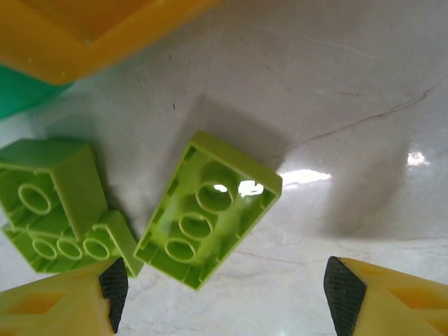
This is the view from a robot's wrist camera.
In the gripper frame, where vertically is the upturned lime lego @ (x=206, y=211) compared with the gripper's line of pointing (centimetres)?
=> 1.9 centimeters up.
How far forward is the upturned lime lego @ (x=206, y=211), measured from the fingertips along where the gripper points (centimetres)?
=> 0.9 centimeters.
